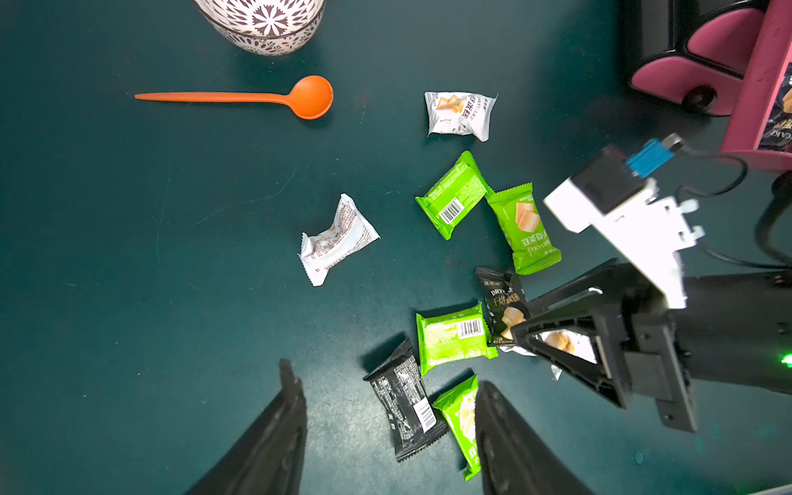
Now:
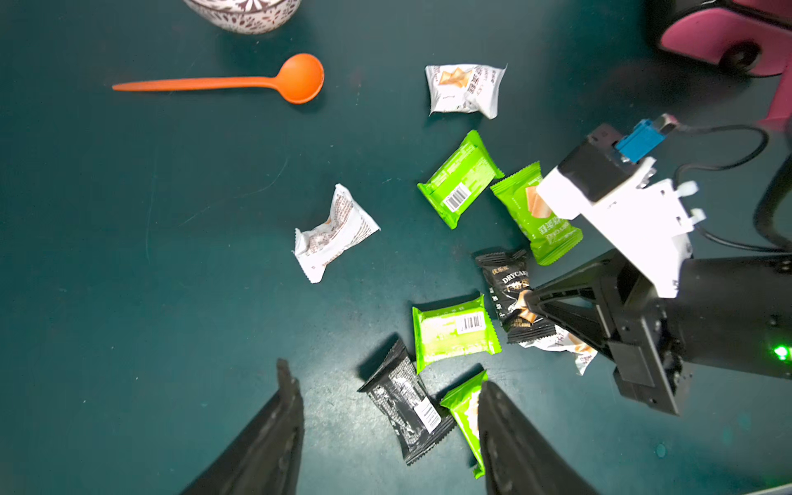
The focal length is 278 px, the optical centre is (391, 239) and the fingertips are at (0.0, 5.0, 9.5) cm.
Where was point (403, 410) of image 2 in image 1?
[403, 405]
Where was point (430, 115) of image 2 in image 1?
[428, 135]
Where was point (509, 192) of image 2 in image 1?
[498, 207]
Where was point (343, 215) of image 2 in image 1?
[348, 222]
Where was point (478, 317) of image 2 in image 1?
[477, 323]
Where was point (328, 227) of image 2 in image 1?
[332, 233]
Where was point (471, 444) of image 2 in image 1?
[462, 446]
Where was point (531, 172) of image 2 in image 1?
[522, 190]
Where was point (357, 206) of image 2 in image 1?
[359, 215]
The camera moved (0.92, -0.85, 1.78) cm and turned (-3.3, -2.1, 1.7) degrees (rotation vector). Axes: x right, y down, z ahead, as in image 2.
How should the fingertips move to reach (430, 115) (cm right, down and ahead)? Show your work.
Same point in image 1: (428, 135)
Lens distortion: small
Without the rotation = (428, 135) rotated by (3.3, 2.1, -1.7) degrees = (436, 114)
Shift in x = 436 - 430 = 6 px, too small to triangulate
Depth by eye ≈ 27.1 cm
Right of the camera ≈ 3.7 cm
Down from the camera ≈ -11.3 cm
From the fingertips = (right, down, depth) - fingertips = (3.7, -11.3, 27.1) - (0.0, 5.0, 9.5) = (3.7, -16.3, 17.6) cm
Would the fingertips close on that exact spot? no
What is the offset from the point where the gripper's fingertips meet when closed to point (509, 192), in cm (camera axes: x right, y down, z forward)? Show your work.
Same point in image 1: (498, 207)
Lens distortion: small
Without the rotation = (498, 207) rotated by (3.3, 2.1, -1.7) degrees = (510, 187)
Shift in y = 187 - 192 = -5 px, too small to triangulate
Depth by eye ≈ 27.2 cm
Right of the camera ≈ 11.5 cm
Down from the camera ≈ -4.3 cm
From the fingertips = (right, down, depth) - fingertips = (11.5, -4.3, 27.2) - (0.0, 5.0, 9.5) = (11.5, -9.3, 17.7) cm
Would the fingertips close on that exact spot? no
